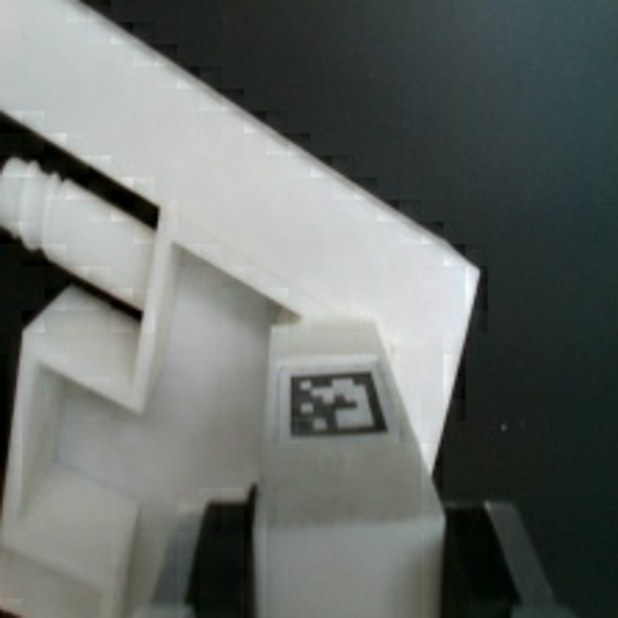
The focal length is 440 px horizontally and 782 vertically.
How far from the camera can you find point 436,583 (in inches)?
2.75

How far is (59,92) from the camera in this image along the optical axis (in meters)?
0.12

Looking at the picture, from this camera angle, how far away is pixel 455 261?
0.13 m

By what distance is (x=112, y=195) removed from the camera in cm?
14.8

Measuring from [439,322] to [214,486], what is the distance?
0.09 meters

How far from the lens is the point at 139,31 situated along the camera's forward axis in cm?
14.2

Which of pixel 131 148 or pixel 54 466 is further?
pixel 54 466

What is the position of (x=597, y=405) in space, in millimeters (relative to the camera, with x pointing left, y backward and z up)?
(-115, -173, -22)

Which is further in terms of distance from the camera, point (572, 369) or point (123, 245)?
point (572, 369)

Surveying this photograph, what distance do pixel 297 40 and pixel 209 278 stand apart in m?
0.06

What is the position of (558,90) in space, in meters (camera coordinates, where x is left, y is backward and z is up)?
(-0.088, -0.154, 0.044)

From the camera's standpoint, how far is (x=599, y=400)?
0.17m

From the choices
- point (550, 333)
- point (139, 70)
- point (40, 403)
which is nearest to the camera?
point (139, 70)

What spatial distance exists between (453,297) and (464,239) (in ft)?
0.11

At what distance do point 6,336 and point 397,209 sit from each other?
139 mm

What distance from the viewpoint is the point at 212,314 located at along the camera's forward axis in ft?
0.51

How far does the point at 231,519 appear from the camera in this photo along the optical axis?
7.5 cm

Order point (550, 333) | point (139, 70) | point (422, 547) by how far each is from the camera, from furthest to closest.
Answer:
point (550, 333) → point (139, 70) → point (422, 547)

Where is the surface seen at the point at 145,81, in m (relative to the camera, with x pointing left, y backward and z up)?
(0.043, -0.116, 0.034)

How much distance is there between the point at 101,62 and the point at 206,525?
0.258 ft

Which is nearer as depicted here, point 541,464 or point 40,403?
point 40,403

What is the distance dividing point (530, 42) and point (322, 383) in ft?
0.37

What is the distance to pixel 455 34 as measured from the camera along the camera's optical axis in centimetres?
14.9
